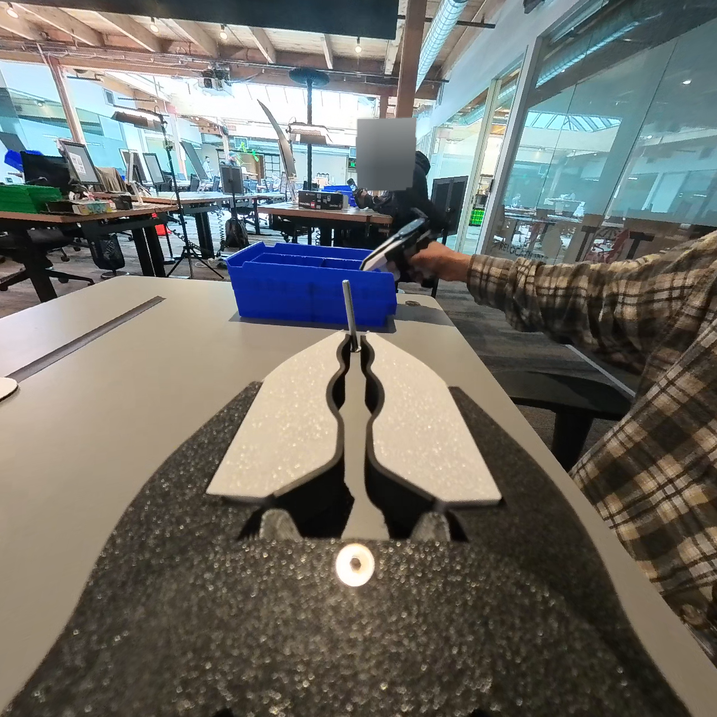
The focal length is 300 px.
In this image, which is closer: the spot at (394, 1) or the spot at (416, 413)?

spot at (416, 413)

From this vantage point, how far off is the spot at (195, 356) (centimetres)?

42

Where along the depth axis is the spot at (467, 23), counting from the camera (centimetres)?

373

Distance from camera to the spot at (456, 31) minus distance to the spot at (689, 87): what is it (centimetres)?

305

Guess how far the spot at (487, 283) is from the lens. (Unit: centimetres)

52

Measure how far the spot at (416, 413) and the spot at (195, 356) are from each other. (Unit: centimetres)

41

